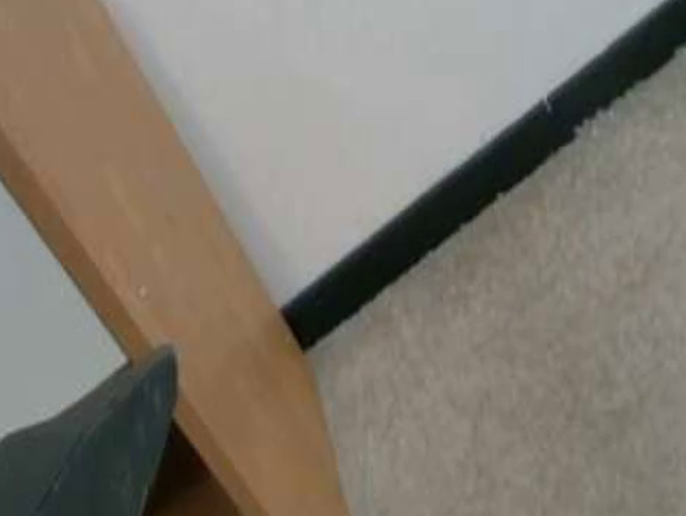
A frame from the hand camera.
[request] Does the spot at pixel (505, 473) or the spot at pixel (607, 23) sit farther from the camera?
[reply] The spot at pixel (607, 23), by depth.
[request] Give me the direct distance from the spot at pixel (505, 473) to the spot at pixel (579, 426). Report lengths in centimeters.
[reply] approx 7 cm
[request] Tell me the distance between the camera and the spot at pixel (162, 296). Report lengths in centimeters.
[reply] Roughly 46 cm.
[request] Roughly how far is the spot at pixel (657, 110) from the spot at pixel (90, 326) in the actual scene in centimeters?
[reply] approx 67 cm
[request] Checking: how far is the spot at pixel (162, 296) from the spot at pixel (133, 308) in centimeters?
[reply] It comes to 5 cm.
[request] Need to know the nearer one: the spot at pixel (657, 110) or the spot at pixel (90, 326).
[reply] The spot at pixel (90, 326) is nearer the lens.
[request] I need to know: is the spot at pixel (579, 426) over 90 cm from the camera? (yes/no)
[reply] No
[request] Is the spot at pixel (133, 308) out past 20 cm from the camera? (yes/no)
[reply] Yes
